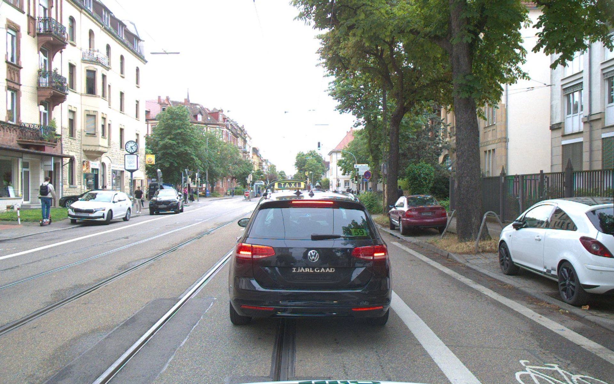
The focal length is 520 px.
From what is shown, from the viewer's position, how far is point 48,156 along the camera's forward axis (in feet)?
116

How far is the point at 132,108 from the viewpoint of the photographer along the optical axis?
5459cm

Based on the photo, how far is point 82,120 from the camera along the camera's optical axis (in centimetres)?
4132

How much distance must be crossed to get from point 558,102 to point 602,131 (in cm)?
452

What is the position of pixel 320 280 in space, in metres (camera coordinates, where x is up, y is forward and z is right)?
(-0.83, 4.91, 0.08)

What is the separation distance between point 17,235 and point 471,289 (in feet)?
54.1

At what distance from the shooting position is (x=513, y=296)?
796 cm

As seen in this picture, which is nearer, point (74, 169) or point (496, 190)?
point (496, 190)

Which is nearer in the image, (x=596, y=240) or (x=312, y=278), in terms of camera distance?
(x=312, y=278)

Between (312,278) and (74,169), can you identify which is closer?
(312,278)

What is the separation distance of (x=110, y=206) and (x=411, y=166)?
21.1 metres

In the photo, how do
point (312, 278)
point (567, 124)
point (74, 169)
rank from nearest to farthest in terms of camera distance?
point (312, 278)
point (567, 124)
point (74, 169)

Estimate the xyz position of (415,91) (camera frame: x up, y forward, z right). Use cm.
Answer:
(446, 2470, 493)

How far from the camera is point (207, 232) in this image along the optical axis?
1871 centimetres

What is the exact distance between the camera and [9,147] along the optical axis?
3092 centimetres

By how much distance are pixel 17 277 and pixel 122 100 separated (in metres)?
46.0

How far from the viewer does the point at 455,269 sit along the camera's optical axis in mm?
10773

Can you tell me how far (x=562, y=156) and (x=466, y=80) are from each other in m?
18.0

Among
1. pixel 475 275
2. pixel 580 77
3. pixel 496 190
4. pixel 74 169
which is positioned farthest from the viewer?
pixel 74 169

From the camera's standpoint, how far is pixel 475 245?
12.9m

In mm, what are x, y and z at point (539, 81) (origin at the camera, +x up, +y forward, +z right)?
(7448, 37418, 16454)

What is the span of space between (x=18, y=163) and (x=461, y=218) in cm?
2887

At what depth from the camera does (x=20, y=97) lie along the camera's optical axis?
106ft
